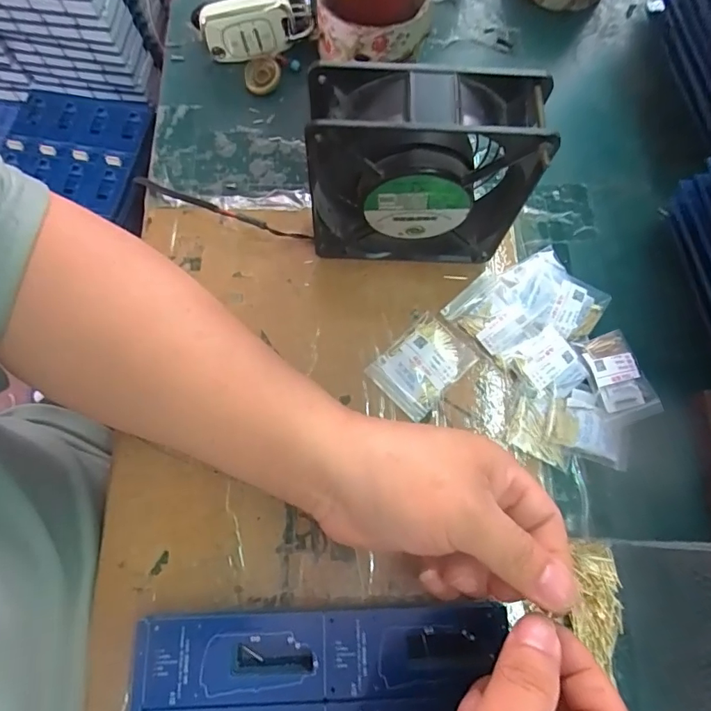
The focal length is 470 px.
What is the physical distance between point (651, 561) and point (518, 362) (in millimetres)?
130

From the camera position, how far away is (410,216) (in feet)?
0.91

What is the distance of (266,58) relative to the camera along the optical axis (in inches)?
14.19

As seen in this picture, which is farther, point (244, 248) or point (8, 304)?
point (244, 248)

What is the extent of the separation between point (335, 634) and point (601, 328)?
0.25 m

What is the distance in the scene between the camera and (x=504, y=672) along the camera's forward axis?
0.608 feet

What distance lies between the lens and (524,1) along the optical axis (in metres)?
0.40

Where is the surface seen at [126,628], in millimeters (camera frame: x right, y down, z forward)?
(-127, 152, 264)

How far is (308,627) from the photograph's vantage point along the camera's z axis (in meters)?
0.25

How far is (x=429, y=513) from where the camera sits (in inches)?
7.79

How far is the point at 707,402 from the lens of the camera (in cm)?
29.9

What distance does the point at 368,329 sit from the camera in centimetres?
31.5

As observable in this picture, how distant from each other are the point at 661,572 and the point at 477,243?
0.21 metres

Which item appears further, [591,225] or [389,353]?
[591,225]

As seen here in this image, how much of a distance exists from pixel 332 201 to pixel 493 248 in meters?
0.11

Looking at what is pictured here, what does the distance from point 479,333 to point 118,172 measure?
0.49 m

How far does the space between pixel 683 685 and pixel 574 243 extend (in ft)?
0.88

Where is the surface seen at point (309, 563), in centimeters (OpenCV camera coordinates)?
(-2.7, 12.0, 27.5)

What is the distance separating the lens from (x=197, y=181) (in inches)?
13.50

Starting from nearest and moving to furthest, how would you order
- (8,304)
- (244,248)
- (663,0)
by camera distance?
(8,304)
(244,248)
(663,0)

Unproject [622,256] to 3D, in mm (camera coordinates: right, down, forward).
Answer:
(191, -71, 339)

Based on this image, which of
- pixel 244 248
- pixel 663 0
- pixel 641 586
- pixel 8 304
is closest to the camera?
pixel 8 304

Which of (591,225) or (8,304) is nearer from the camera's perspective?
(8,304)
